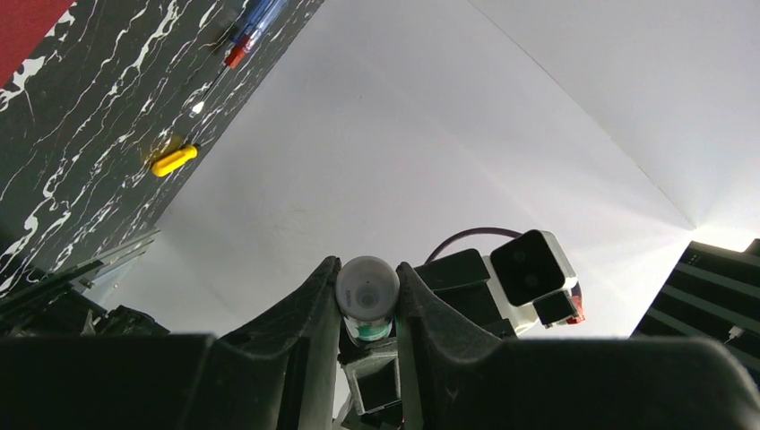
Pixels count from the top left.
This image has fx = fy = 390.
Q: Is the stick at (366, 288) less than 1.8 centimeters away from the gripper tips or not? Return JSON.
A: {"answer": false}
